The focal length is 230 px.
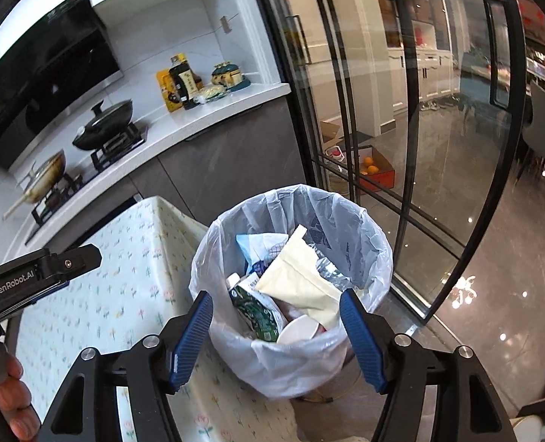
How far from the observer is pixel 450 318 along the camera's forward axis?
0.72m

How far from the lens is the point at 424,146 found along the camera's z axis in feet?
1.54

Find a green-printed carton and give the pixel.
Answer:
[256,311]

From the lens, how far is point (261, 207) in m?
0.36

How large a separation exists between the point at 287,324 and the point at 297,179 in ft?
2.56

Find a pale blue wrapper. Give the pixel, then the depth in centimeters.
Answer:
(260, 246), 37.7 centimeters

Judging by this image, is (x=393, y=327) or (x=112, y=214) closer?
(x=112, y=214)

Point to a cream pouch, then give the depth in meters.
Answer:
[301,277], 0.299 meters

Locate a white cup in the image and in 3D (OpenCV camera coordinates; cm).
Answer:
[297,329], at (3.7, 16.0, 31.6)

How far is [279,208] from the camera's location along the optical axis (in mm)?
374

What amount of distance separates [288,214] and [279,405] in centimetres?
36.3

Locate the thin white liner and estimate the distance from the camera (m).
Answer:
[350, 224], 0.326 m

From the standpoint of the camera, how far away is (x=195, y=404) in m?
0.17

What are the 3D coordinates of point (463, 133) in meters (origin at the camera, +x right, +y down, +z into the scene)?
(0.398, -0.194, 0.343)

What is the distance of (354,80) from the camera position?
55.0 cm

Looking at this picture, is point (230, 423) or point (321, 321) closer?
point (230, 423)

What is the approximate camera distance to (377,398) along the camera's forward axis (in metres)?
0.62

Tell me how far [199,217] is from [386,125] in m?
0.74

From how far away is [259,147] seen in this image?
0.86 meters

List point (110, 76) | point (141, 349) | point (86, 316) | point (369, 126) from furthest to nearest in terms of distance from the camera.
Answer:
point (110, 76) > point (369, 126) > point (86, 316) > point (141, 349)

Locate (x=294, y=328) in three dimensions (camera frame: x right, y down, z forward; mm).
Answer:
(33, 159, 320)

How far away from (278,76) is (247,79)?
21.0 centimetres
